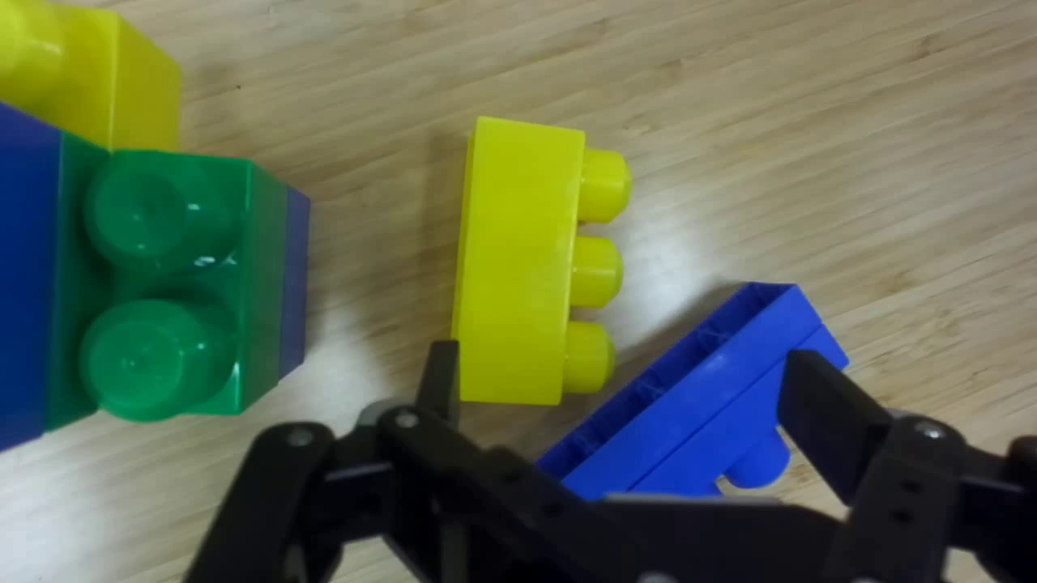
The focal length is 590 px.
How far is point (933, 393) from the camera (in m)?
0.26
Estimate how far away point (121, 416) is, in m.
0.12
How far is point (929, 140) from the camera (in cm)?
25.0
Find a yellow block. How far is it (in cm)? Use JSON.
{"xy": [519, 266], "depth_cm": 19.0}
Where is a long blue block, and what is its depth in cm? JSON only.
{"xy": [689, 397], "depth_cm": 19.8}
